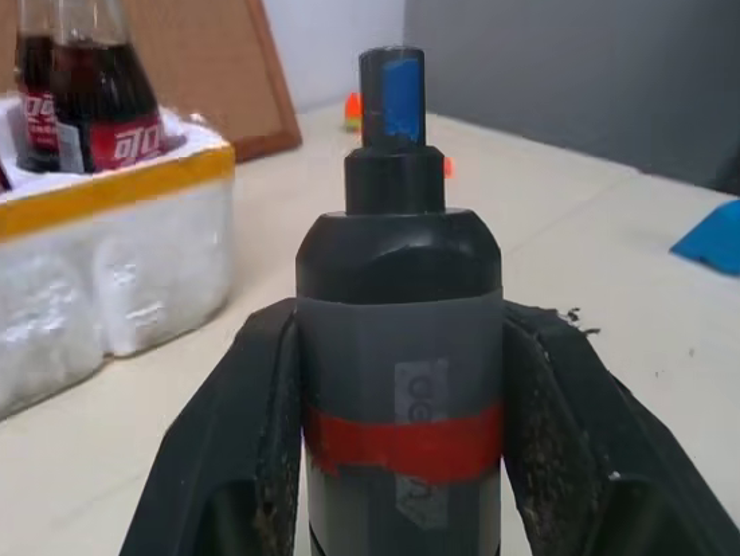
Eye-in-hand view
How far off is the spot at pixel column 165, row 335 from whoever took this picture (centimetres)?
28.4
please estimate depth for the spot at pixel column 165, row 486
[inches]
2.4
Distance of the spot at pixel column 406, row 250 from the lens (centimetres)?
7.5
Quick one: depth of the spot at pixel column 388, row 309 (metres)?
0.074
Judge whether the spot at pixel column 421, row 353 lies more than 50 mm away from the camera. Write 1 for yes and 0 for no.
1
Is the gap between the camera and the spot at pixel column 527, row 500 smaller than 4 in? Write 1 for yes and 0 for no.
1
